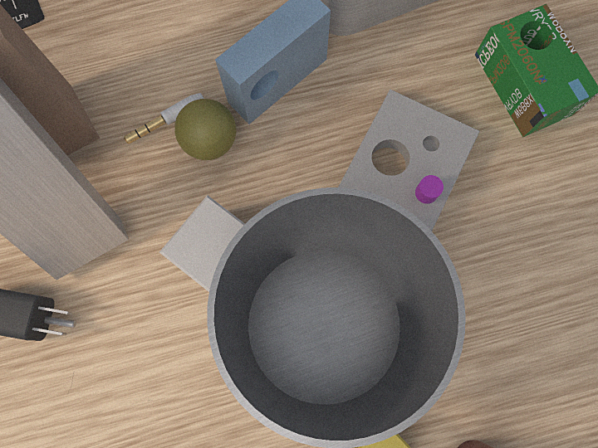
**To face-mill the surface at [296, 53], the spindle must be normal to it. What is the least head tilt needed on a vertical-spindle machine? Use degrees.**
90

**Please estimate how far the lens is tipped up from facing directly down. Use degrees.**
13

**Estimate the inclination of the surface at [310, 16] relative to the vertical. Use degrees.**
90

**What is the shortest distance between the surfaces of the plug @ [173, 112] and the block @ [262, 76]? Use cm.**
1.5

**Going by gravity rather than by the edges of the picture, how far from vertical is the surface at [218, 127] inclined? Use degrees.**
53

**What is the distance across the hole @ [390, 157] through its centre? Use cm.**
2.5

